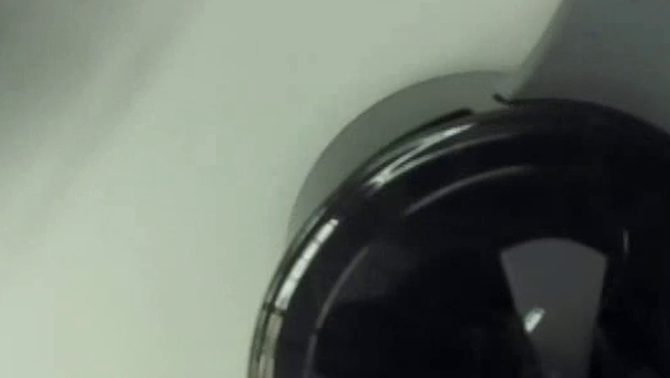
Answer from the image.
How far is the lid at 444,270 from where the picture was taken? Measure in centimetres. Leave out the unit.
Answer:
18.1
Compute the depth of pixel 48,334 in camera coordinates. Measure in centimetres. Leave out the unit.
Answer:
27.8
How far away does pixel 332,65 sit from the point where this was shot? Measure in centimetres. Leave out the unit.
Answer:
26.3
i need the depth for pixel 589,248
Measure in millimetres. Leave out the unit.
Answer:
180
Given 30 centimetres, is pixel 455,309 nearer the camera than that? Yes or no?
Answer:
Yes.
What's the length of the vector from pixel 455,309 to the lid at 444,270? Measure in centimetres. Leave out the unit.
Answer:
0.8
